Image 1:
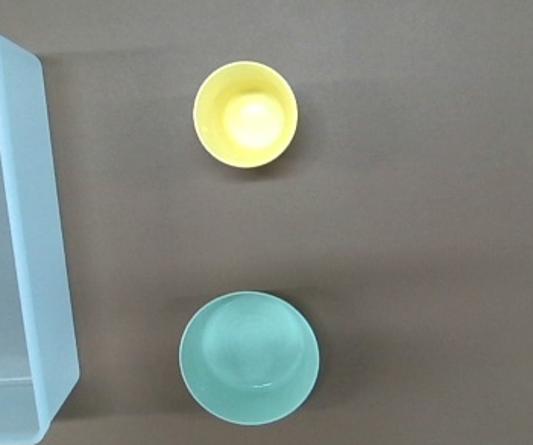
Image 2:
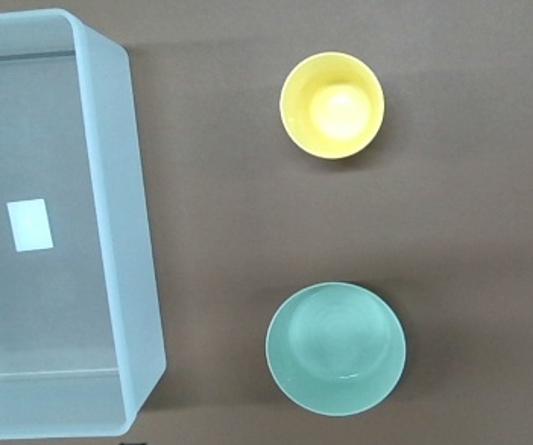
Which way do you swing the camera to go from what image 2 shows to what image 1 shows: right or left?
right
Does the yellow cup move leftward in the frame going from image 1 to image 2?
no
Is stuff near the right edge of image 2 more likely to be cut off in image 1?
no
